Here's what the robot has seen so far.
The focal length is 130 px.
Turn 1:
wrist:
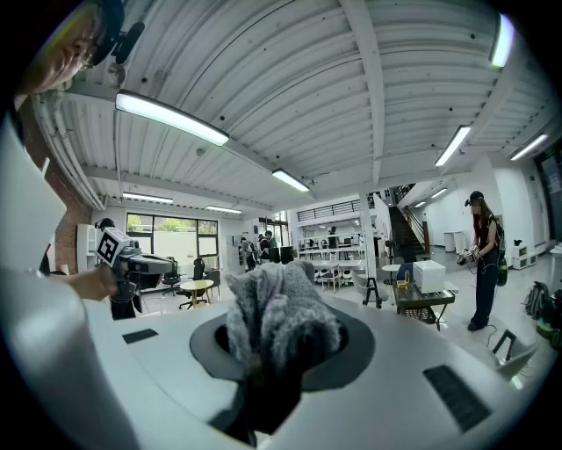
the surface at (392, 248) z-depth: 3.1 m
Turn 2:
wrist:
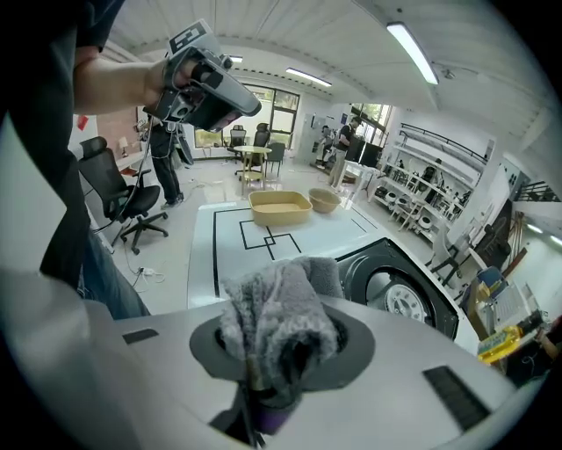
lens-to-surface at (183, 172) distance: 2.8 m
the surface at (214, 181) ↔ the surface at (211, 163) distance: 1.5 m
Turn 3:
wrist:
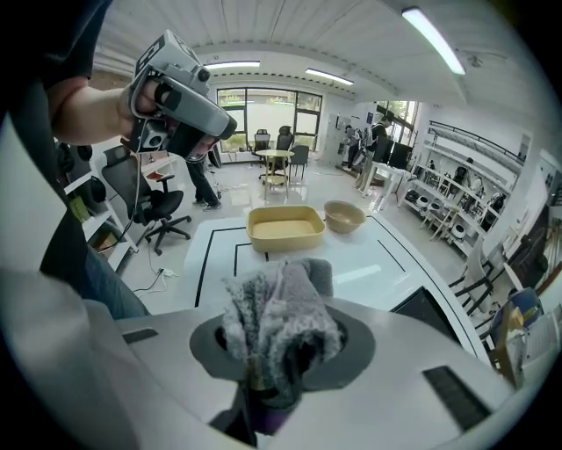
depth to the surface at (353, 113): 3.8 m
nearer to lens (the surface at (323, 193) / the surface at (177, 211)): the surface at (177, 211)
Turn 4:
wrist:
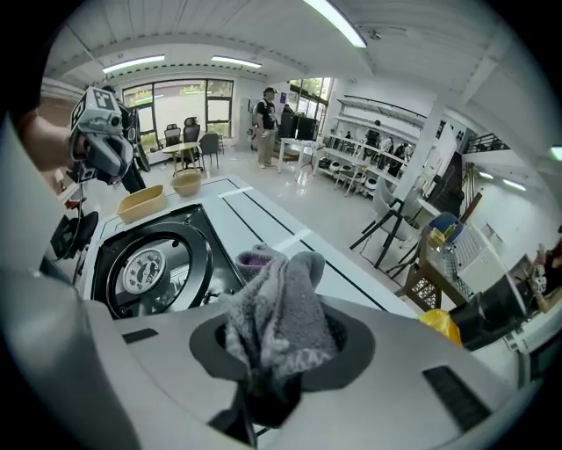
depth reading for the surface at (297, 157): 4.2 m
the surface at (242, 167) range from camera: 3.1 m
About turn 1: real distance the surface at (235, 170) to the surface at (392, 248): 4.5 m
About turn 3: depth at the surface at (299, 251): 0.3 m
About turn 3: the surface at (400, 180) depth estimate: 2.6 m
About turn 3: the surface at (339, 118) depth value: 3.6 m
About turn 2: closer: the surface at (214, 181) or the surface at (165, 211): the surface at (165, 211)
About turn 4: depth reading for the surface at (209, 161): 3.1 m
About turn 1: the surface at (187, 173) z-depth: 2.4 m
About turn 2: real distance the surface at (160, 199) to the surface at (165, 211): 0.5 m
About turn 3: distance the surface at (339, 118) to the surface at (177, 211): 5.3 m
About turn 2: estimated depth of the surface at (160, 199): 1.8 m
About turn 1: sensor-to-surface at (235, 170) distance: 2.7 m
